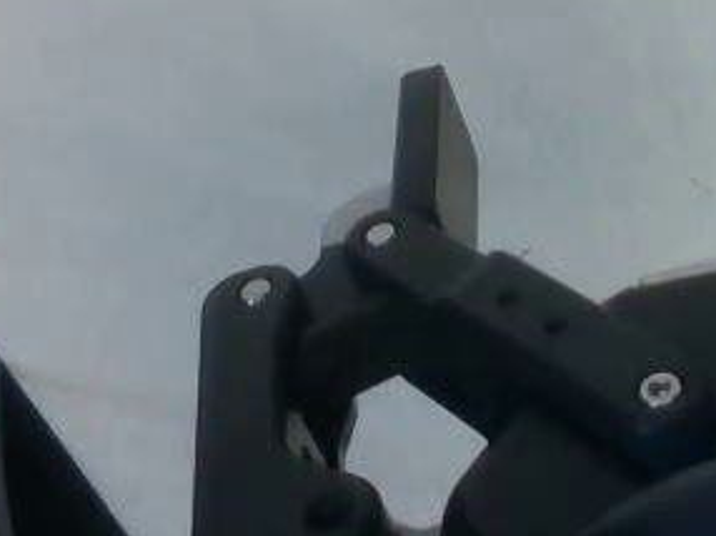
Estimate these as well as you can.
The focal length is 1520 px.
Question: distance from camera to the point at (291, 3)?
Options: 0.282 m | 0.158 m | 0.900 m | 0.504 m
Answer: 0.504 m

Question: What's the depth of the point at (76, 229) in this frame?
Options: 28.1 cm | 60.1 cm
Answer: 60.1 cm

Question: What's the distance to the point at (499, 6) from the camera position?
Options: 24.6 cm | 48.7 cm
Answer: 48.7 cm

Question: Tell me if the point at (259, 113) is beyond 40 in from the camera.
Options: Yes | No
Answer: No

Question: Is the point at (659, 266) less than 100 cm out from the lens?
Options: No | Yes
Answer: Yes

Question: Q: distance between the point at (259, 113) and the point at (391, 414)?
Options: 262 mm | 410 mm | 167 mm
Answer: 167 mm

